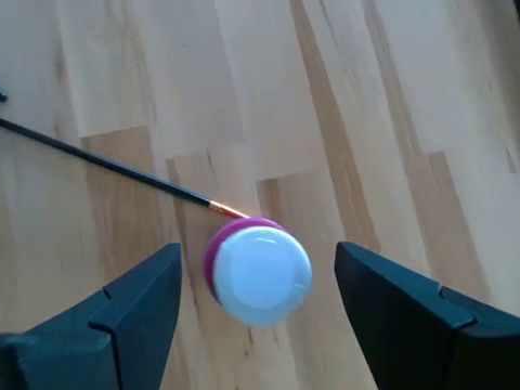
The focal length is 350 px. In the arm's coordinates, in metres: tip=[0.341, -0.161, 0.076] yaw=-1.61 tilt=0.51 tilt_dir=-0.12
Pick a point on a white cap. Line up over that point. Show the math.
White cap: at (257, 270)
Spot straight below the gripper: (266, 254)
Gap right in the image ≈ -0.004 m
Gap up in the image ≈ -0.004 m
Image right, in the arm's axes = (cos(yaw), sin(yaw)) = (cos(-1.61), sin(-1.61)) = (-0.039, -0.999)
Image up, in the arm's axes = (-sin(yaw), cos(yaw)) = (0.999, -0.039)
Move = gap right × image right + gap up × image up = -0.004 × (-0.039, -0.999) + (-0.004) × (0.999, -0.039) = (-0.004, 0.004) m
Target = tip + move = (0.341, -0.161) + (-0.004, 0.004) = (0.337, -0.157) m
Distance to move = √((-0.004)² + 0.004²) = 0.006 m
Lined up already (within 0.02 m)? 0.006 < 0.02, so yes
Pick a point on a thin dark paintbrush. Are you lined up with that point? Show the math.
Thin dark paintbrush: at (95, 160)
Spot straight below the gripper: (266, 254)
Gap right in the image ≈ -0.081 m
Gap up in the image ≈ 0.048 m
Image right, in the arm's axes = (cos(yaw), sin(yaw)) = (cos(-1.61), sin(-1.61)) = (-0.039, -0.999)
Image up, in the arm's axes = (-sin(yaw), cos(yaw)) = (0.999, -0.039)
Move = gap right × image right + gap up × image up = -0.081 × (-0.039, -0.999) + 0.048 × (0.999, -0.039) = (0.051, 0.079) m
Target = tip + move = (0.341, -0.161) + (0.051, 0.079) = (0.392, -0.082) m
Distance to move = √(0.051² + 0.079²) = 0.094 m
Lined up (within 0.02 m)? 0.094 ≥ 0.02, so no
